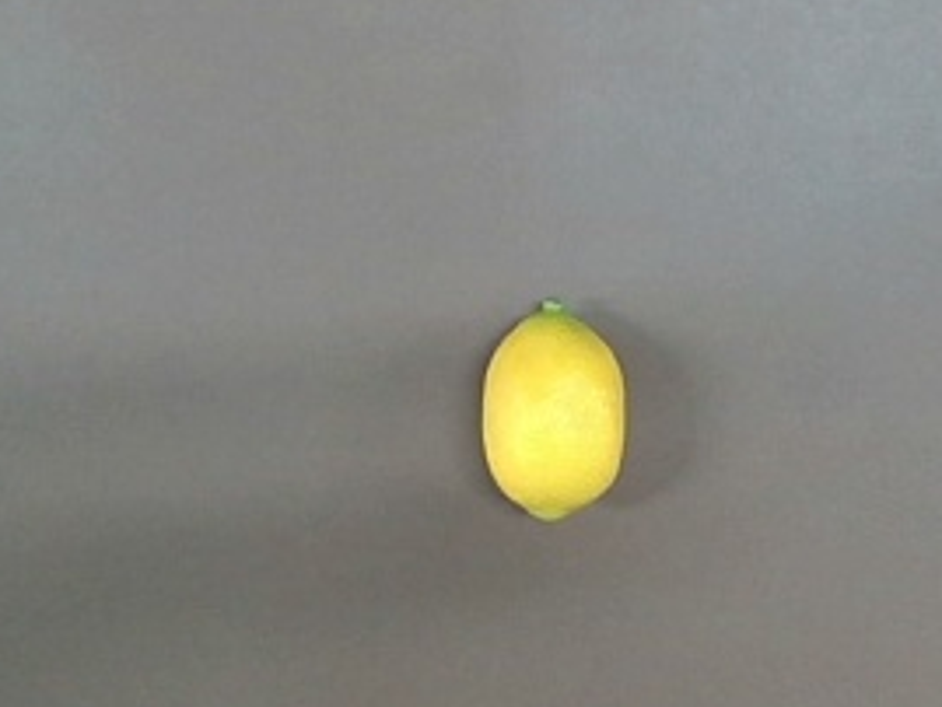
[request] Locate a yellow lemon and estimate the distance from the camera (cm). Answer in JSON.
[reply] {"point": [555, 414], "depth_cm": 55.5}
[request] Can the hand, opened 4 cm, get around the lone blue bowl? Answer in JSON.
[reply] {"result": null}
